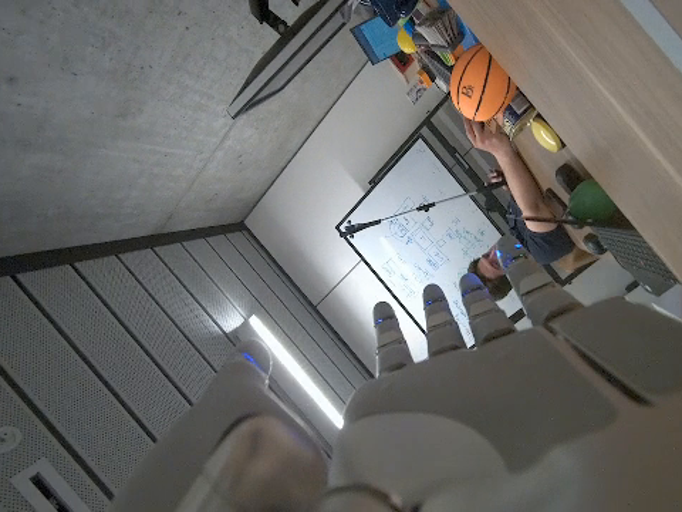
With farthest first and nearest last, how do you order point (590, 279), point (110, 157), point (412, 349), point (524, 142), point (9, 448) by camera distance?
1. point (412, 349)
2. point (590, 279)
3. point (110, 157)
4. point (9, 448)
5. point (524, 142)

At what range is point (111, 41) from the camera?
106.5cm

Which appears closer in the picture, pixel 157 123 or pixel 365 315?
pixel 157 123

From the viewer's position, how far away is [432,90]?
2042 mm

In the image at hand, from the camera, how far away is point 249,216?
2.705 metres

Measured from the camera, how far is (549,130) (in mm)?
516

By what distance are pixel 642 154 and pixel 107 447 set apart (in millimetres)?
1571

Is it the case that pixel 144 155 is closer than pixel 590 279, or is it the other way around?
pixel 144 155

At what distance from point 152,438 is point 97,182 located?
3.141ft

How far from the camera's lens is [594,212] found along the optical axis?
51.9 cm

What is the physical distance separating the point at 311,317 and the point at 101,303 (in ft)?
4.277

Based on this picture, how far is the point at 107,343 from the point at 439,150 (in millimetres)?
1971

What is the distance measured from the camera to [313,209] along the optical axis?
2.492m

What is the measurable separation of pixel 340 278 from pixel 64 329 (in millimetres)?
1575

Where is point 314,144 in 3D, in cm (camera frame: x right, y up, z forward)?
(-17.5, 75.0, 239.9)

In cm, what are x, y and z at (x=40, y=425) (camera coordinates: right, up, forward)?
(-94.1, -50.0, 110.7)

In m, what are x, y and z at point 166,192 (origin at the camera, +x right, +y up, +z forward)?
(-0.885, 0.296, 1.779)

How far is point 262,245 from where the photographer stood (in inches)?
106.24

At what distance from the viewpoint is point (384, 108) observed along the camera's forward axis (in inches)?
85.63

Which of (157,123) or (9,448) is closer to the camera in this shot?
(9,448)

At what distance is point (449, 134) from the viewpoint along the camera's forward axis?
199.9cm

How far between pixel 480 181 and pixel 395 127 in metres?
0.712

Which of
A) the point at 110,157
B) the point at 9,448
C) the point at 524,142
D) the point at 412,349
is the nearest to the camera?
the point at 524,142
